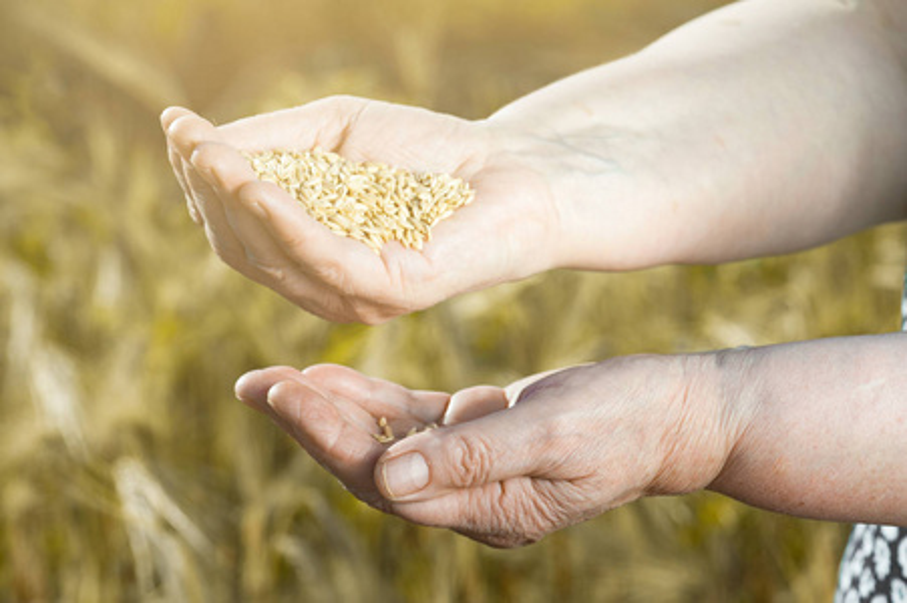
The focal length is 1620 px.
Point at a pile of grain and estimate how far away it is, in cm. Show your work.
Location: (365, 195)
Edge pixels: (254, 169), (451, 214)
Apparent span = √((451 - 254)² + (214 - 169)²) = 202 px
Physical span ≈ 7.3 cm
Distance = focal length · physical span / apparent span = 1620 · 7.3 / 202 = 58.5 cm
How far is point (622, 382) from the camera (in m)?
0.514
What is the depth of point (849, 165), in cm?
62.7
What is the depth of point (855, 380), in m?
0.501
